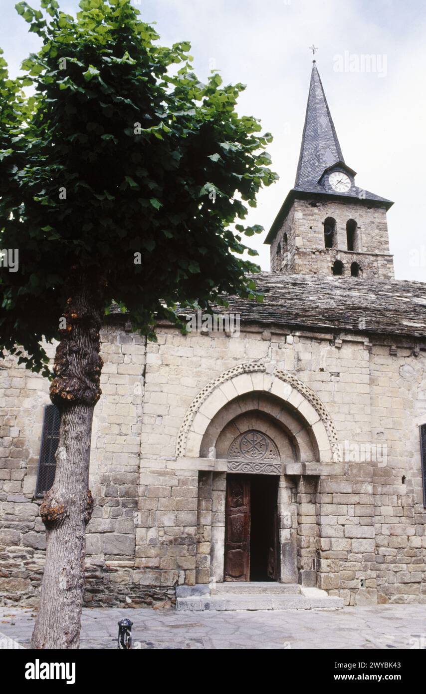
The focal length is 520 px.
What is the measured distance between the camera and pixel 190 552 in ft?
28.1

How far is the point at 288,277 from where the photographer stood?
1341cm

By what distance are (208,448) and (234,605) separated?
2610 mm

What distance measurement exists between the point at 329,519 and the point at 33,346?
5989mm

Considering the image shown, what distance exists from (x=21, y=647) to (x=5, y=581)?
3.57m

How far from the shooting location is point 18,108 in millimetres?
5312

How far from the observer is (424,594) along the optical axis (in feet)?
30.6

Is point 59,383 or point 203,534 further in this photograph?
point 203,534

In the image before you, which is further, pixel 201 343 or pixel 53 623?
pixel 201 343

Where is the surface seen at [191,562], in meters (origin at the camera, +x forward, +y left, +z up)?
(8.54, 0.35, -3.57)

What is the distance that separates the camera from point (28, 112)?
536cm

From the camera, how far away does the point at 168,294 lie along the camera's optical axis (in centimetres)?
599

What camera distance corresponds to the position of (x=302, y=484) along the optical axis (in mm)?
9508

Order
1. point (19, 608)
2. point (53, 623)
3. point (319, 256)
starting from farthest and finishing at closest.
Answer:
point (319, 256) > point (19, 608) > point (53, 623)

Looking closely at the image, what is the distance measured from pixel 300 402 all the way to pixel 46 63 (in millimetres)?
6768

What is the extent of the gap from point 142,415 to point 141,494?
51.9 inches

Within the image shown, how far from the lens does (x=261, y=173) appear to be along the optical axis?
216 inches

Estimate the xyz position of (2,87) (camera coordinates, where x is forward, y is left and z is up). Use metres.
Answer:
(5.14, 2.10, 2.58)

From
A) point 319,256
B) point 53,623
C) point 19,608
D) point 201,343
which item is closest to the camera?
point 53,623

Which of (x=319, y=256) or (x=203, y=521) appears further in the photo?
(x=319, y=256)

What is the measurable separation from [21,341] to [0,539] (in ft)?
13.6

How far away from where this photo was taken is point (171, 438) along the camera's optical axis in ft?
29.4

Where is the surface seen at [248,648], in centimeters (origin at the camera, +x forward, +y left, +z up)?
(597, -41, -349)
